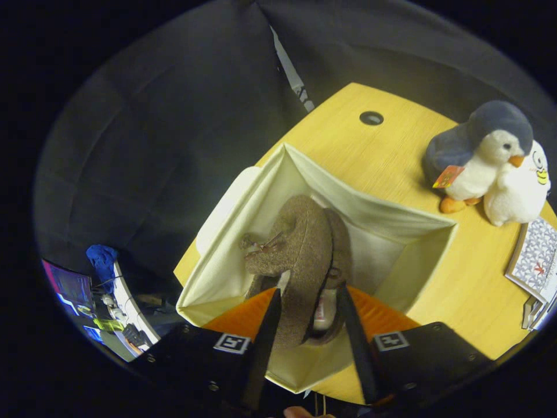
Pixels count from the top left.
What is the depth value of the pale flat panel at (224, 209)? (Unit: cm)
48.3
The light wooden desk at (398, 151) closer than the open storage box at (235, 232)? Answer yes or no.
no
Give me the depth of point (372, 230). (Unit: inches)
10.2
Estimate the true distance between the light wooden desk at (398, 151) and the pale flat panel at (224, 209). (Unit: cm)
44.0
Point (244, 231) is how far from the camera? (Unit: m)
0.224
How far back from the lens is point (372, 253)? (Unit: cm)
27.1
